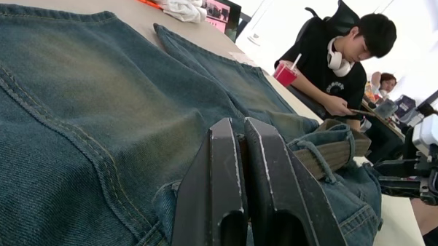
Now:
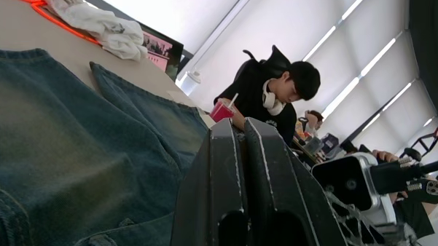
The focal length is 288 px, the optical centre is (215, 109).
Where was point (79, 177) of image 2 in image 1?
[156, 129]
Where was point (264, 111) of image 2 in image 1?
[330, 72]
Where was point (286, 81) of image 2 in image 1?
[354, 38]
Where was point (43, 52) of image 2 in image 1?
[111, 15]
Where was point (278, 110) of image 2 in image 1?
[346, 70]
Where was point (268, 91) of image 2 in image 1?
[334, 50]
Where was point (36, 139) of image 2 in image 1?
[113, 93]
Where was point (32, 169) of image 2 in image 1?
[112, 120]
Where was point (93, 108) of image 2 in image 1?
[161, 66]
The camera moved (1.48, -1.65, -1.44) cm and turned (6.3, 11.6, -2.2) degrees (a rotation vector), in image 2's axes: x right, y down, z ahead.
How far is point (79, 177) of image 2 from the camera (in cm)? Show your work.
Match in image 1: (156, 129)
Lens distortion: small
With the camera's turn undone = (156, 129) rotated by (-6.3, -11.6, 2.2) degrees = (89, 160)
Disparity in y = 160 - 177 = -17 px
Pixels from centre = 160 - 109 = 51 px
Depth = (focal length × move down - pixels from centre × move ahead) / disparity = (288 × (-1.65) - 51 × (-1.44)) / (-17) = (-475.2 - (-73.44)) / (-17) = -401.76 / (-17) = 23.6 cm
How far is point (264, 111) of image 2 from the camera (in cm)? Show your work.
Match in image 1: (330, 72)
Lens distortion: small
With the camera's turn undone = (330, 72) rotated by (-6.3, -11.6, 2.2) degrees = (267, 108)
Disparity in x = 267 - 264 = 3 px, too small to triangulate
Depth by eye ≈ 157.9 cm
